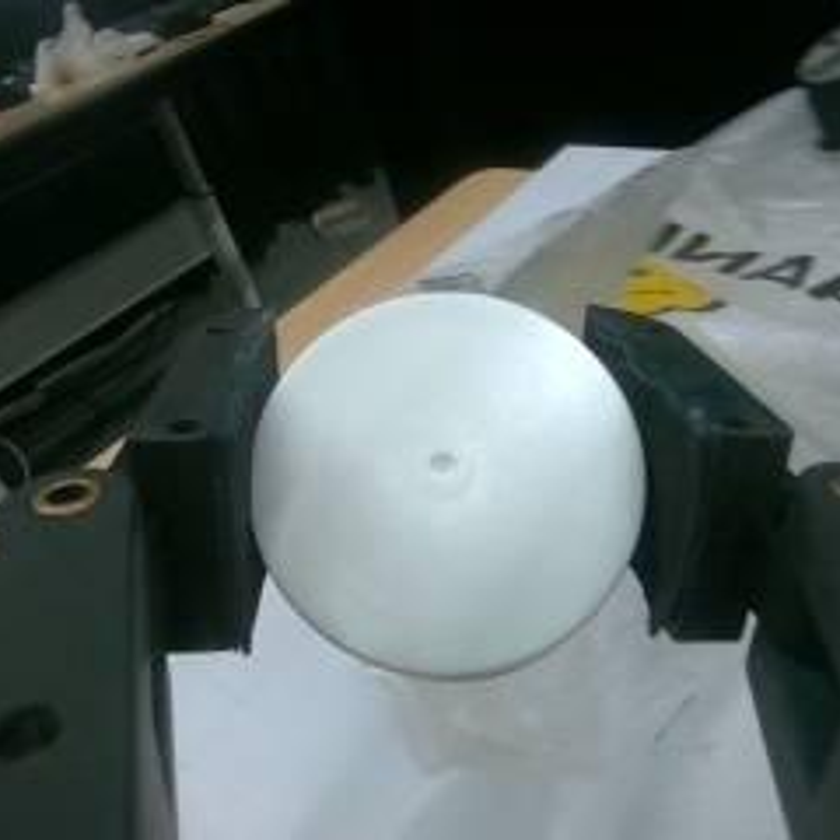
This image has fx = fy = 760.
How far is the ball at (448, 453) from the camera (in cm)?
9.0
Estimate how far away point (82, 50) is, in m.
1.24
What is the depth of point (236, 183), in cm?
217.3
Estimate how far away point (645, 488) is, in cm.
9.0
